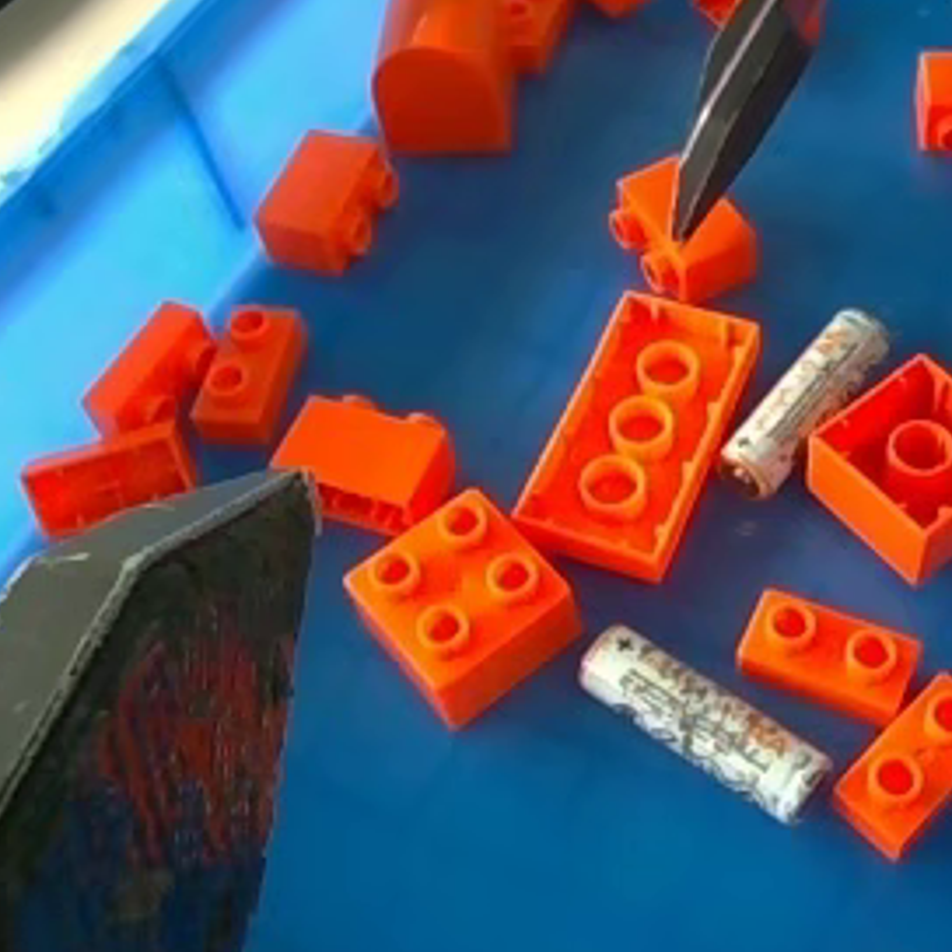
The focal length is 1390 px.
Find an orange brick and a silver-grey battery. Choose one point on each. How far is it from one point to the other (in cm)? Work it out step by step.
Orange brick: pixel (463, 603), depth ~ 24.4 cm
Silver-grey battery: pixel (628, 673), depth ~ 23.8 cm
Difference in the image plane ~ 3.1 cm
Depth difference = 24.4 - 23.8 = 0.6 cm
Straight-line distance = sqrt(difference in the image plane**2 + depth difference**2) = sqrt(3.1**2 + 0.6**2) = 3.2 cm
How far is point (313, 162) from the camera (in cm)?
30.7
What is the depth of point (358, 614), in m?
0.258
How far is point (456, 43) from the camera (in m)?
0.308
